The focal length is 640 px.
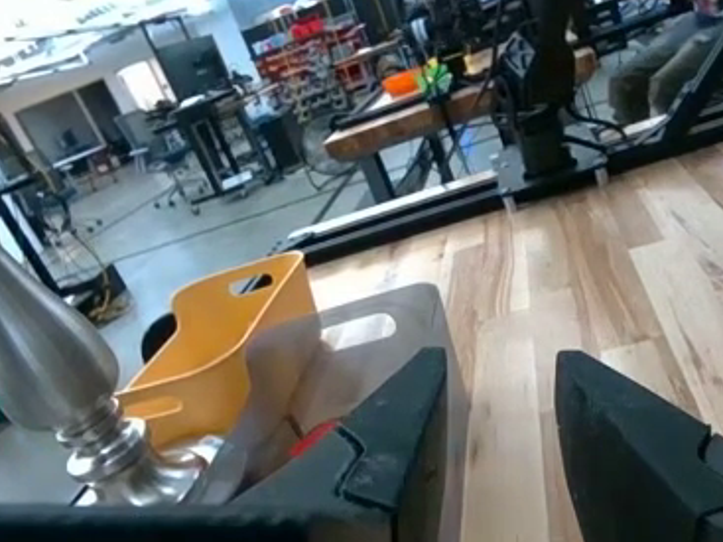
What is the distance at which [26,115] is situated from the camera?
15.962ft

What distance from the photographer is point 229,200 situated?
5482mm

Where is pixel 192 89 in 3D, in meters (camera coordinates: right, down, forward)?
(-1.282, -1.398, 5.163)

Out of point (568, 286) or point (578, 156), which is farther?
point (578, 156)

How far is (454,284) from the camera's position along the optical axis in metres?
0.607

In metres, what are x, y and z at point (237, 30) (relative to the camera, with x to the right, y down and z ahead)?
(-0.923, -1.832, 5.057)

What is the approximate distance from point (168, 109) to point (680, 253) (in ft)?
16.971

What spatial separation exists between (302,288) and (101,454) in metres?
0.235

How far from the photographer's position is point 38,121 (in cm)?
490.9

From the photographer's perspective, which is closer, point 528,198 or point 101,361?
point 101,361

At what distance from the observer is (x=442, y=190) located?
0.848 metres

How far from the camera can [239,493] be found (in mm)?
387

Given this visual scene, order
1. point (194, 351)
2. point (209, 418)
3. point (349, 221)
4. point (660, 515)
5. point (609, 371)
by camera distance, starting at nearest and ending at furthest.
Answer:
1. point (660, 515)
2. point (609, 371)
3. point (209, 418)
4. point (194, 351)
5. point (349, 221)

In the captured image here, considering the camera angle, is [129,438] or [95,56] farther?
[95,56]

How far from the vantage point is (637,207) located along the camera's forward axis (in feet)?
1.950

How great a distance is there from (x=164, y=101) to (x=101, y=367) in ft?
16.990

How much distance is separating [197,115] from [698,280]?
514.3 cm

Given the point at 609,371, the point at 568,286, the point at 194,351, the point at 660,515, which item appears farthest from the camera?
the point at 194,351

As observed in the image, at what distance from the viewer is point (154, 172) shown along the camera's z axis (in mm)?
5587

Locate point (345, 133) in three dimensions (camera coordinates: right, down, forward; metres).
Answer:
(-0.031, -0.319, 1.504)

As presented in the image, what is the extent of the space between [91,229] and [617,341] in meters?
5.169

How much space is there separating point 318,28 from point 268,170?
1182 mm

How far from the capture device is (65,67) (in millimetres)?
4897
